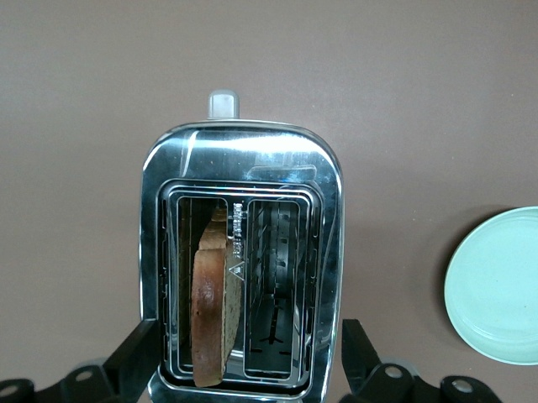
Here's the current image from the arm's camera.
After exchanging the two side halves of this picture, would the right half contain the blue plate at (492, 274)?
no

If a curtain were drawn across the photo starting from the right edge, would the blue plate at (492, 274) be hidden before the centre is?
yes

